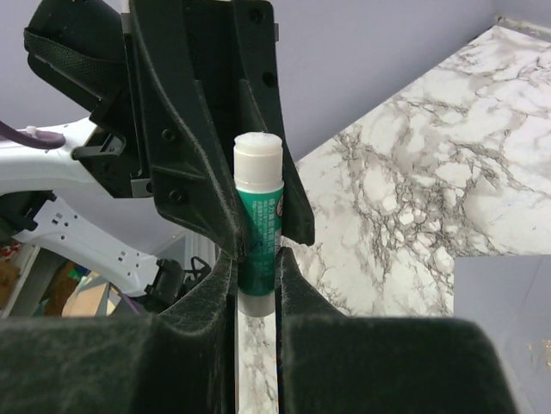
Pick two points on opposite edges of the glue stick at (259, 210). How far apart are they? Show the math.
Physical size ≈ 7.4 cm
Edges: (257, 132), (262, 316)
Size in the image = sqrt((262 - 257)^2 + (316 - 132)^2) = 184 px
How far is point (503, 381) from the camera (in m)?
0.030
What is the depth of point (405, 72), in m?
0.729
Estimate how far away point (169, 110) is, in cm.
13.6
